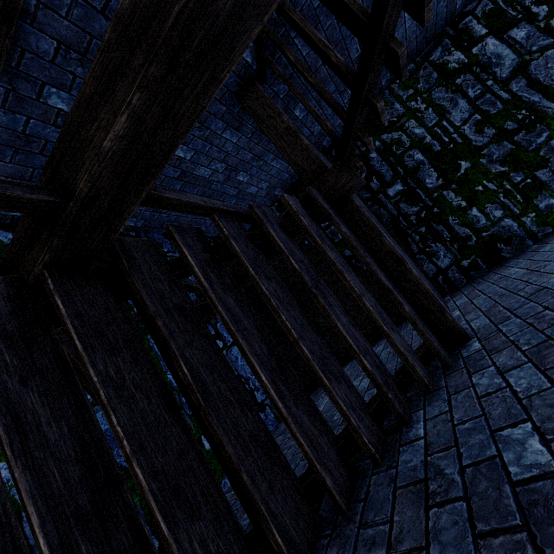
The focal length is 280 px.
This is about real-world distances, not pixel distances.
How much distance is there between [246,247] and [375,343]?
428cm

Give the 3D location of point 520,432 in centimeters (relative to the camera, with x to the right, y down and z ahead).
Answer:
(117, 74, 133)

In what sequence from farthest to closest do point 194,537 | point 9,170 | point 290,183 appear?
point 290,183 → point 9,170 → point 194,537

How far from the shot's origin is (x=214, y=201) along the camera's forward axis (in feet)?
7.50

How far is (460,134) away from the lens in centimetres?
511

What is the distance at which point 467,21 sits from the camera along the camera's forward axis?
494 centimetres

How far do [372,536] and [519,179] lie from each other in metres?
5.86

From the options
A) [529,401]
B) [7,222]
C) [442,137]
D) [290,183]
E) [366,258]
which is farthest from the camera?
[290,183]

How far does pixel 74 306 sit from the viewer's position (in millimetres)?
1554

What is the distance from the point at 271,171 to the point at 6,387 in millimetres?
5299

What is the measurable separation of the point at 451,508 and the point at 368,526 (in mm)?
435

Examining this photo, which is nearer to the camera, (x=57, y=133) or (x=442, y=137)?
(x=57, y=133)

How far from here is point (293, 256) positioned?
7.89ft

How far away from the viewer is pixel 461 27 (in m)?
4.98

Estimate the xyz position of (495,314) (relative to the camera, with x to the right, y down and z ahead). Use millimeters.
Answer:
(2287, 394, 2898)

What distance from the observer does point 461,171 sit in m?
5.14

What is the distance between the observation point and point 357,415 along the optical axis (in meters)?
1.92

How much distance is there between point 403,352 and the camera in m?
2.29

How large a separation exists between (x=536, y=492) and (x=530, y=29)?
22.4 ft

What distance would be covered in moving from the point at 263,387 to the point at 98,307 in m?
1.11

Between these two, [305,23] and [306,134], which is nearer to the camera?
[305,23]

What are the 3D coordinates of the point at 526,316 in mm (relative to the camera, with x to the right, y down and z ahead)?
(2168, 342, 2404)

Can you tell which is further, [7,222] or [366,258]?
[7,222]
